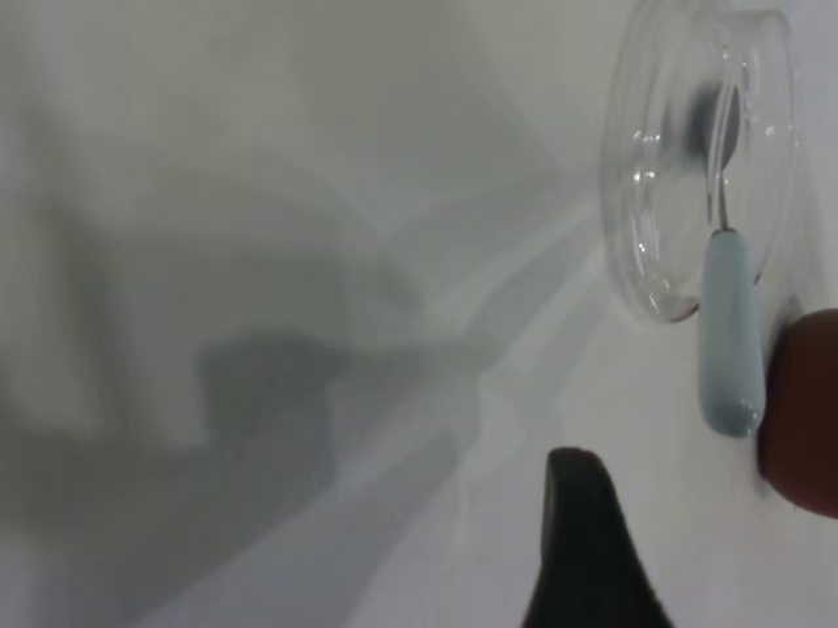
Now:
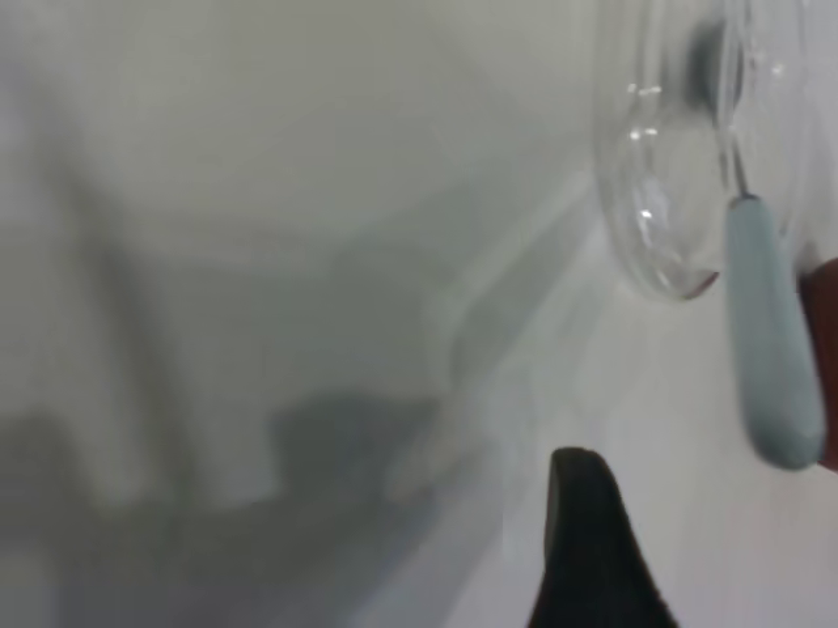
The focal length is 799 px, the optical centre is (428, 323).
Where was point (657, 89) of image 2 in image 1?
[659, 138]
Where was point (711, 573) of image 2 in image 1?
[677, 588]
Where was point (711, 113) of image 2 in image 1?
[705, 162]
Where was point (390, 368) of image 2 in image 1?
[413, 348]
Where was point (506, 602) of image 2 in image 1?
[490, 572]
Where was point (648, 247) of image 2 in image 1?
[640, 276]
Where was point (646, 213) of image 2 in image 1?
[641, 247]
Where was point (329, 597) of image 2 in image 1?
[347, 534]
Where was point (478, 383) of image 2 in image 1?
[483, 373]
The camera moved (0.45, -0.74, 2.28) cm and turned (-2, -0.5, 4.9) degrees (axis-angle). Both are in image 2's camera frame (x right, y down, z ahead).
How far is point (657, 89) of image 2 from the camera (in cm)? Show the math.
Same point in image 1: (659, 138)
Lens distortion: small
Corrected for the turn = (659, 138) rotated by (2, 0.5, -4.9) degrees = (651, 88)
Shift in x = 651 - 657 = -6 px, too small to triangulate
Depth ≈ 19.7 cm
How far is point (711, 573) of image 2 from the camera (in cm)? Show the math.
Same point in image 1: (677, 588)
Lens distortion: small
Corrected for the turn = (677, 588) rotated by (2, 0.5, -4.9) degrees = (702, 536)
Shift in y = 536 - 573 = -37 px
Pixels from centre = 536 - 323 = 213 px
Depth = (focal length * move down - pixels from centre * move ahead) / shift = (799 * (-0.74) - 213 * 2.28) / (-37) = (-591.26 - 485.64) / (-37) = -1076.9 / (-37) = 29.1 cm
